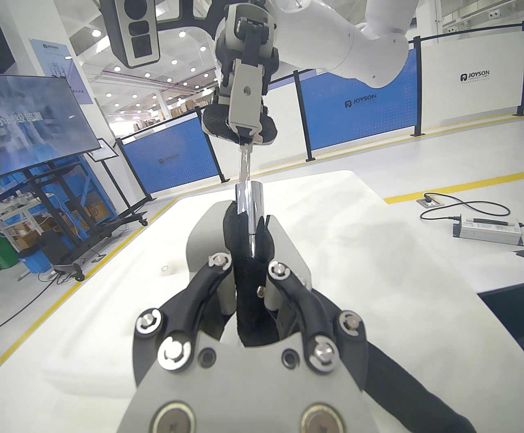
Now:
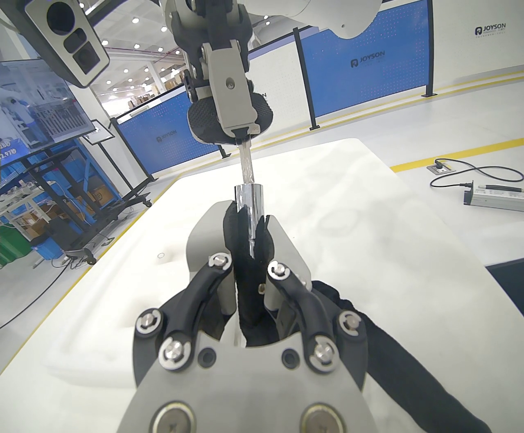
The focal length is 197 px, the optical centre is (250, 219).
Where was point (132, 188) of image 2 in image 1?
[130, 206]
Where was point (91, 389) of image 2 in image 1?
[85, 398]
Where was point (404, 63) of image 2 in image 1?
[394, 105]
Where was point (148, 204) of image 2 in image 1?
[144, 223]
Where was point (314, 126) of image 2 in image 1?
[310, 158]
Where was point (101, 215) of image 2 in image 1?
[95, 231]
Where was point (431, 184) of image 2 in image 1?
[421, 217]
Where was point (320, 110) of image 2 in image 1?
[315, 144]
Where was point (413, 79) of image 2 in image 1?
[402, 120]
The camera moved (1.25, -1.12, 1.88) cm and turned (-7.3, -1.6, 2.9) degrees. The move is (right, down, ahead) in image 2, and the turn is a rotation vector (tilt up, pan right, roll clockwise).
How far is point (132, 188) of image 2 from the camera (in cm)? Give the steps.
Same point in image 1: (130, 206)
Lens distortion: small
Without the rotation = (130, 206) rotated by (7.3, 1.6, -2.9) degrees = (135, 187)
Shift in x = 135 - 132 = 3 px, too small to triangulate
Estimated depth: about 317.0 cm
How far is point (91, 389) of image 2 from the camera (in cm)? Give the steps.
Same point in image 1: (85, 398)
Lens distortion: too large to triangulate
Estimated depth: about 18.6 cm
